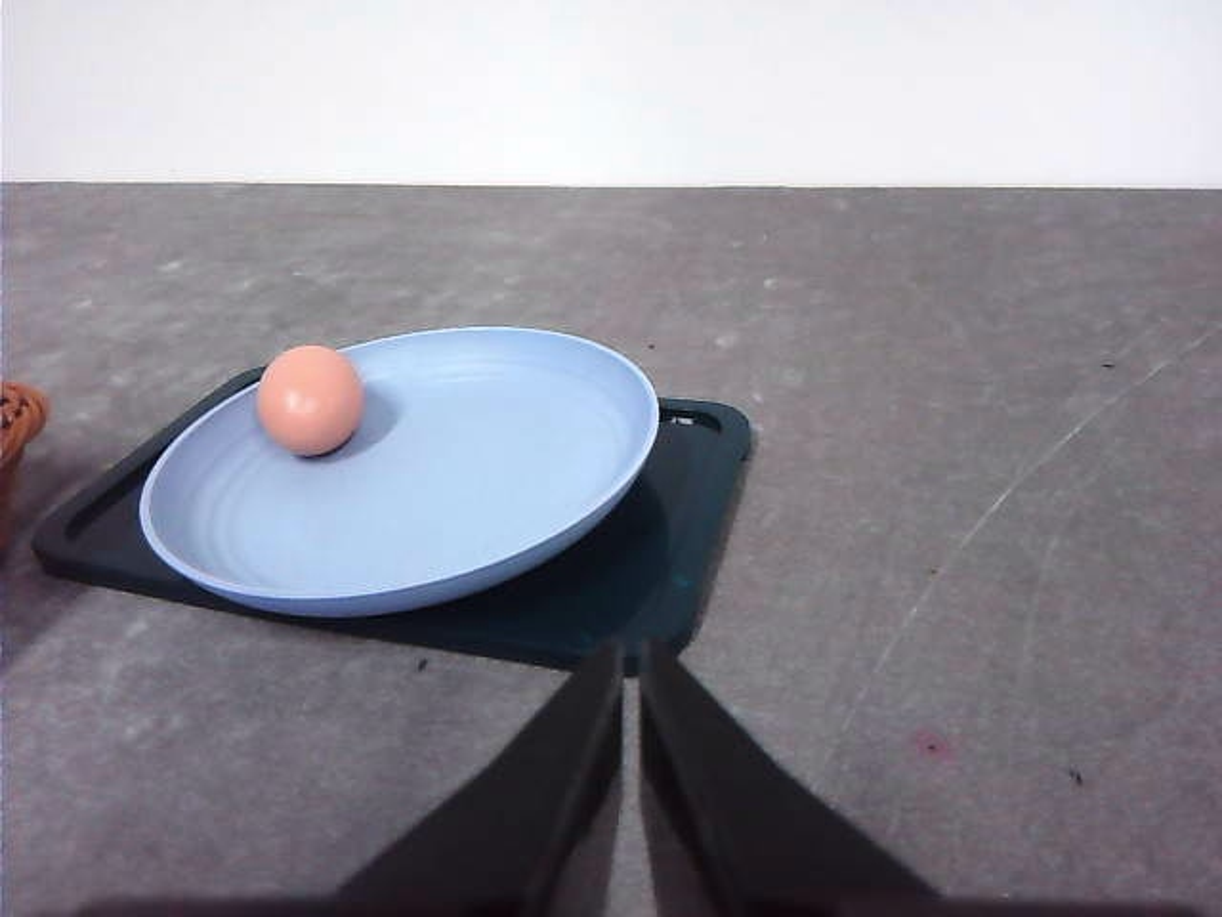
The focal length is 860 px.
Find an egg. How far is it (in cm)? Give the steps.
Pixel: (308, 400)
Endpoints: (310, 346), (310, 457)
Size in pixels = 457 - 346 = 111 px
Actual size ≈ 4.9 cm
Distance = focal length × actual size / size in pixels = 860 × 4.9 / 111 = 38.0 cm
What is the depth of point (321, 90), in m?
0.73
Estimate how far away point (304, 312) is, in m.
0.54
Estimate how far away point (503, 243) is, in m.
0.62
